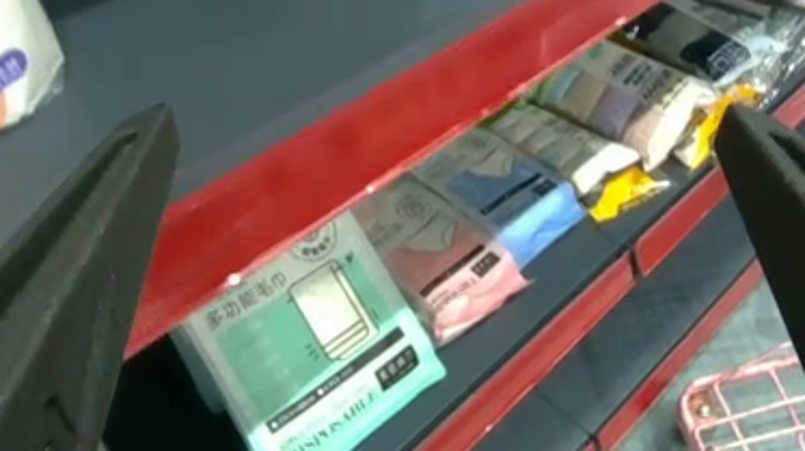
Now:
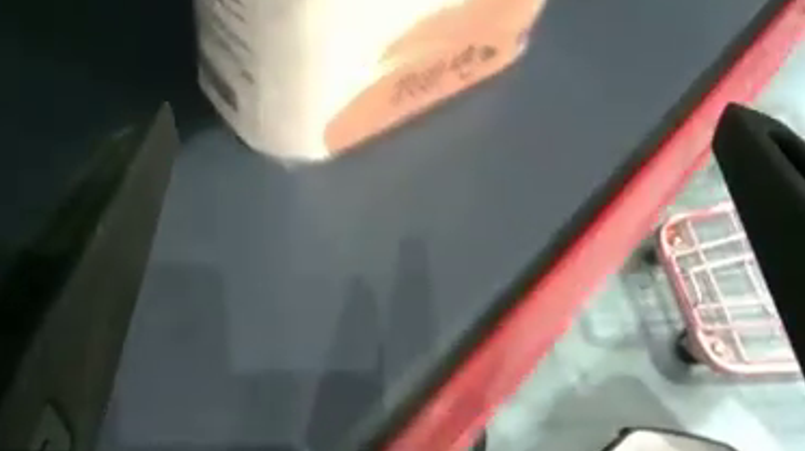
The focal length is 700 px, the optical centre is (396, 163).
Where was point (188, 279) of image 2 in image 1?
out of view
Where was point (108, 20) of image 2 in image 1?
out of view
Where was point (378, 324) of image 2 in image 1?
out of view
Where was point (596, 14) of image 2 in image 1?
[153, 67]
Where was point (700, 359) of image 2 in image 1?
out of view
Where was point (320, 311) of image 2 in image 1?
out of view
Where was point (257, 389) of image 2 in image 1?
out of view
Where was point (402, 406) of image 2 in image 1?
out of view
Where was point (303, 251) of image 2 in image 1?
out of view
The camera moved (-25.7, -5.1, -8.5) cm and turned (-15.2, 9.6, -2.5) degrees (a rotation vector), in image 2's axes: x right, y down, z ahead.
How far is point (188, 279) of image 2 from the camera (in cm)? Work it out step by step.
Match in image 1: out of view, so can't triangulate
Depth by eye ≈ 25.8 cm
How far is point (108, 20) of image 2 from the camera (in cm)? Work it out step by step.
Match in image 1: out of view, so can't triangulate
Depth by eye ≈ 31.3 cm
